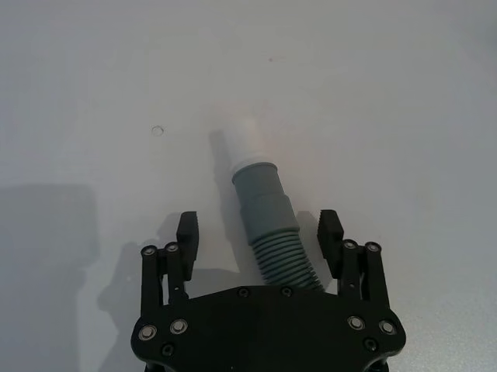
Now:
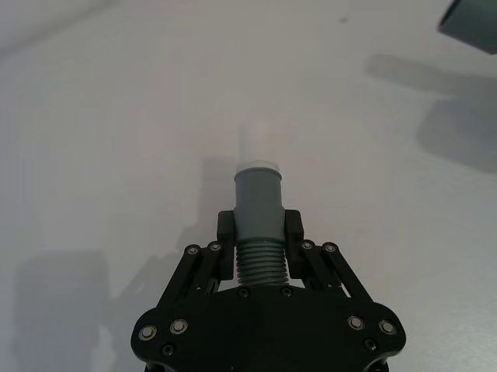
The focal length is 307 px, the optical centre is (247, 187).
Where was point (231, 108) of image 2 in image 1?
[309, 41]
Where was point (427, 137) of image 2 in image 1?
out of view
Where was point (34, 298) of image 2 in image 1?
[57, 178]
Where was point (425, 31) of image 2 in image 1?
out of view
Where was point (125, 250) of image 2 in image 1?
[163, 155]
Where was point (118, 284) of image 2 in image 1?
[148, 188]
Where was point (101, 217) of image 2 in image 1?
[145, 115]
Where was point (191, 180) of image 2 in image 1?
[249, 104]
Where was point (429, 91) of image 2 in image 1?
out of view
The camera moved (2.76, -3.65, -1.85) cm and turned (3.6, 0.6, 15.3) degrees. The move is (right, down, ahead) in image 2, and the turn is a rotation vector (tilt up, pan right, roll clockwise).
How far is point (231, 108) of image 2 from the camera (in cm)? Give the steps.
Match in image 1: (309, 41)
Lens distortion: small
Without the rotation = (309, 41) rotated by (-3.6, -0.6, -15.3) degrees = (267, 54)
Shift in y = 54 − 108 = -54 px
Pixels from centre = 54 − 187 = -133 px
Depth = (focal length × move down − pixels from centre × move ahead) ÷ shift = (307 × (-3.65) − (-133) × (-1.85)) ÷ (-54) = (-1120.55 − 246.05) ÷ (-54) = -1366.6 ÷ (-54) = 25.3 cm
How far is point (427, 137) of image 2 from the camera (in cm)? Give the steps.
Match in image 1: out of view, so can't triangulate
Estimated depth ≈ 23.2 cm
